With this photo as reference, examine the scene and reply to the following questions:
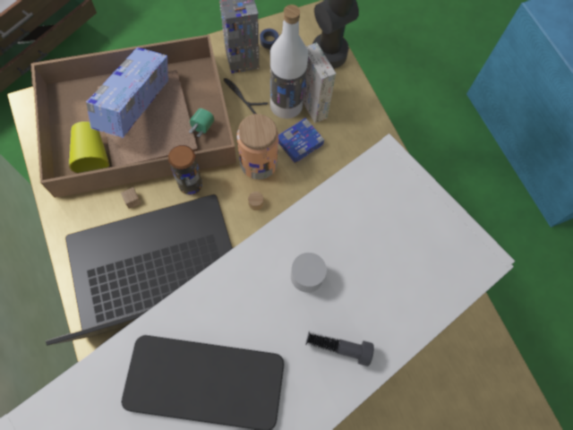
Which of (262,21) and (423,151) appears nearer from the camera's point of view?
(262,21)

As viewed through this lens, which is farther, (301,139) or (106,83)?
(301,139)

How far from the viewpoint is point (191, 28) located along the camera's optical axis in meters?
2.117

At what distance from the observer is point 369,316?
564 millimetres

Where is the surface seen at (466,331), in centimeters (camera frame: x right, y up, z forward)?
(36.1, -23.5, 104.7)

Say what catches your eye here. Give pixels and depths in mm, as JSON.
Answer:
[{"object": "cylinder", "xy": [255, 201], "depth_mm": 1107}, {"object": "box", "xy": [128, 92], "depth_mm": 1064}]

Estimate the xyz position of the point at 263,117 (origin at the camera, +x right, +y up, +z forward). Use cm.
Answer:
(-4.6, 19.5, 104.7)

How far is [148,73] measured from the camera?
111.3cm

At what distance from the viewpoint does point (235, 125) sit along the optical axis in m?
1.205

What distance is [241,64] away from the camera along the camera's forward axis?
1.233 meters

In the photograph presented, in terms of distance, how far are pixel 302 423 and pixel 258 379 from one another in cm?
6.1

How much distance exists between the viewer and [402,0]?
2.210m

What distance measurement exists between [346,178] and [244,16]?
0.621 m

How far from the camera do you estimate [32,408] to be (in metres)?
0.518

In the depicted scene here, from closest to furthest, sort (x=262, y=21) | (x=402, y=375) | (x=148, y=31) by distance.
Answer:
(x=402, y=375) → (x=262, y=21) → (x=148, y=31)

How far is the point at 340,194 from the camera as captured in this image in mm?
616

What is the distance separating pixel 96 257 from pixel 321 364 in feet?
2.221

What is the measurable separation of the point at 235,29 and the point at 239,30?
12 millimetres
